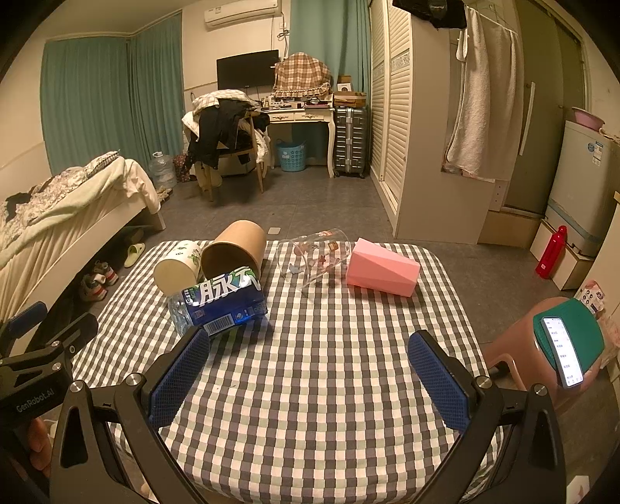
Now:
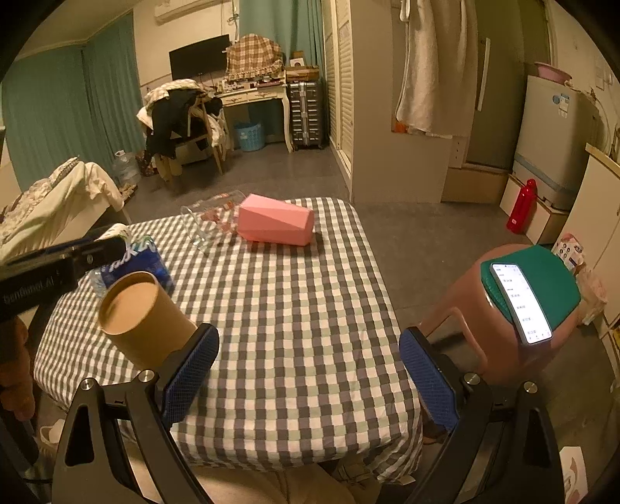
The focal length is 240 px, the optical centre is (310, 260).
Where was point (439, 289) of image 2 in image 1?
[474, 331]
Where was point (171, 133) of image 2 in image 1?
[218, 143]
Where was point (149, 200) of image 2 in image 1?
[184, 207]
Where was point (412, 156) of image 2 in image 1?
[457, 197]
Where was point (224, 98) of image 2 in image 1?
[271, 114]
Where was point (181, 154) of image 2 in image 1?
[222, 165]
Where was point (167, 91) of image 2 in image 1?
[218, 99]
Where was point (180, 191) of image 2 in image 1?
[218, 203]
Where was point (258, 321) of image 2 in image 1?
[379, 373]
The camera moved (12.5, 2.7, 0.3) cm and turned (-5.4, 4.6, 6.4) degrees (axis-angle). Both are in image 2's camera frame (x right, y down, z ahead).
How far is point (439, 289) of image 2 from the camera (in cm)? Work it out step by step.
Match in image 1: (474, 331)
Lens distortion: too large to triangulate
Depth by eye ≈ 90.4 cm
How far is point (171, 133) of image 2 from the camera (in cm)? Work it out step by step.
Match in image 1: (218, 143)
Lens distortion: too large to triangulate
Depth by eye ≈ 128.6 cm
